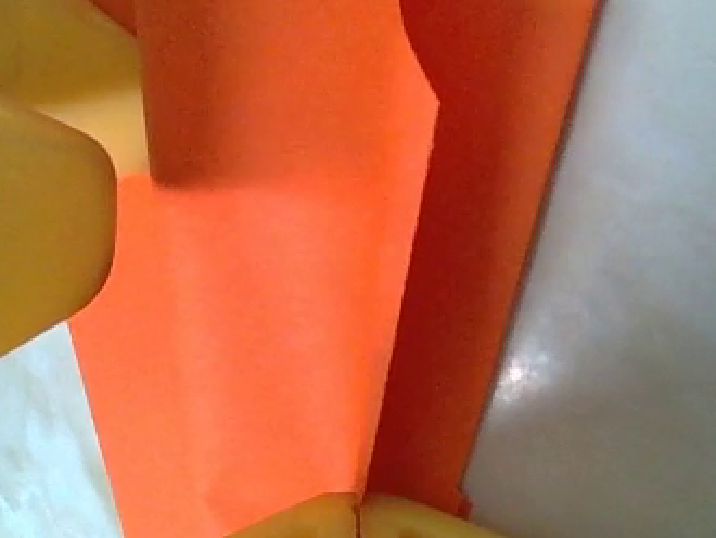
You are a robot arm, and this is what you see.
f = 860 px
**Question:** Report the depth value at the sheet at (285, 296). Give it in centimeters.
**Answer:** The camera sees the sheet at (285, 296) at a depth of 9.6 centimeters.

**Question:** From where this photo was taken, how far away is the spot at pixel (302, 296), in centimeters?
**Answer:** Along the camera's viewing axis, the spot at pixel (302, 296) is 9.5 centimeters out.

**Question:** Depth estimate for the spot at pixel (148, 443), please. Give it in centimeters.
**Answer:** Relative to the camera, the spot at pixel (148, 443) sits at a depth of 12.5 centimeters.

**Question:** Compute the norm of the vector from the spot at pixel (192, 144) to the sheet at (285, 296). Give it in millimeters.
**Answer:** From the spot at pixel (192, 144) to the sheet at (285, 296) it is 22 millimeters.

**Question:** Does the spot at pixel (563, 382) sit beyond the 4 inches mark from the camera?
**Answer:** No

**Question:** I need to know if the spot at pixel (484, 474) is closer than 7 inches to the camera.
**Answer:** Yes

